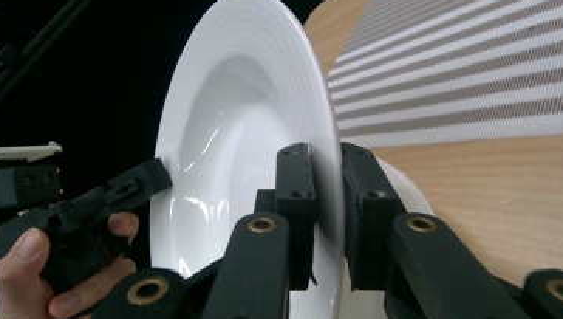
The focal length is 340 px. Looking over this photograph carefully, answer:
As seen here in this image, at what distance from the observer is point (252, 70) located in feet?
0.577

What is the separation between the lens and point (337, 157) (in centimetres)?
8.9

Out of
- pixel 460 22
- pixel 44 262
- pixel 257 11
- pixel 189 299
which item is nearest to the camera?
pixel 189 299

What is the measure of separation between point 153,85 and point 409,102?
42.30 inches

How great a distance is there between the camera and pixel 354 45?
0.419 metres

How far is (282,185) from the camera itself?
8.0cm

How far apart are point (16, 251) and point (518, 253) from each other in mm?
291

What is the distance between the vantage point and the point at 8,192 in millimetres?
247

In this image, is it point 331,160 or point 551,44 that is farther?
point 551,44

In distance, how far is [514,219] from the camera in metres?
0.168

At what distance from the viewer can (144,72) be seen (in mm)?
1158

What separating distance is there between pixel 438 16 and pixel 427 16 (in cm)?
1.6

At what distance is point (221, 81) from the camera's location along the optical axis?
0.201m

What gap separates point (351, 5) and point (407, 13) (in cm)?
16.5

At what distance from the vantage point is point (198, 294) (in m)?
0.065

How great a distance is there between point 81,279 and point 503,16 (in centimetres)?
37.1

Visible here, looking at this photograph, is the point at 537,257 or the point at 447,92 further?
the point at 447,92

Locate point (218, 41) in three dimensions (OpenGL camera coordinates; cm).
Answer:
(-3.5, 6.7, -19.0)

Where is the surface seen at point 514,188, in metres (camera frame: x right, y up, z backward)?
(0.126, -0.015, -0.176)

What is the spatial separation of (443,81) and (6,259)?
332mm

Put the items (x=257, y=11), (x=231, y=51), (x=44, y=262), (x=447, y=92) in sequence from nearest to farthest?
(x=257, y=11), (x=231, y=51), (x=44, y=262), (x=447, y=92)

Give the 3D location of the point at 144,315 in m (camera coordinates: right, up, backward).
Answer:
(-0.020, -0.023, -0.052)

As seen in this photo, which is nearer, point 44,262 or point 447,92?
point 44,262
